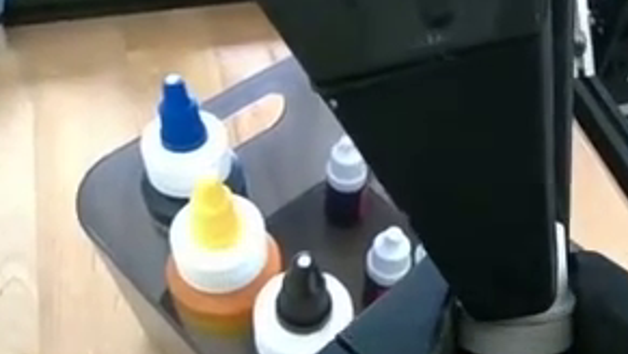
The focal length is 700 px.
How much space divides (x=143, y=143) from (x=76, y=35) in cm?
20.6

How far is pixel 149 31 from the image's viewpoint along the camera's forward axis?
16.71 inches

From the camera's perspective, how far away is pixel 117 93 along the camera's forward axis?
393 millimetres

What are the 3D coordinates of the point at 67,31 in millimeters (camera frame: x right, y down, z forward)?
(-137, -83, 421)

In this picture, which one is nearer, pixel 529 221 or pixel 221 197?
pixel 529 221

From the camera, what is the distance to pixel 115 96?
391mm

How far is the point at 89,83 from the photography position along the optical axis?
39.6cm

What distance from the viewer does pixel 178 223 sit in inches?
8.50

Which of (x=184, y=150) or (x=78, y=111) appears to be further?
(x=78, y=111)

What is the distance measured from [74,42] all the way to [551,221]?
38.0 cm

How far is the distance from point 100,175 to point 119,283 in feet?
0.12

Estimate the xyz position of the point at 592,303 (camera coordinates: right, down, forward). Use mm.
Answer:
(35, 16, 83)

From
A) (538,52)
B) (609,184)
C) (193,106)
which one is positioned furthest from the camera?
(609,184)

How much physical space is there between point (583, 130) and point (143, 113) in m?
0.24

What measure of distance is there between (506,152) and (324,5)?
26mm

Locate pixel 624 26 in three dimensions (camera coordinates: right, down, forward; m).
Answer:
(0.247, -0.120, 0.522)

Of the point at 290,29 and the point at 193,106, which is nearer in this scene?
the point at 290,29

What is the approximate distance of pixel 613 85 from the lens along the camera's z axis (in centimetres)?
56.8

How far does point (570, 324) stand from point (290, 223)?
18.1 cm

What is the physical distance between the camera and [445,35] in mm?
72

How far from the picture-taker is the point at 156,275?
0.778 ft

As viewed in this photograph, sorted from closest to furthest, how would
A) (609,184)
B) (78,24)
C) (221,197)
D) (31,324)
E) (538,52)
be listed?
(538,52), (221,197), (31,324), (609,184), (78,24)

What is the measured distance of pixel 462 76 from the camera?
0.07 meters
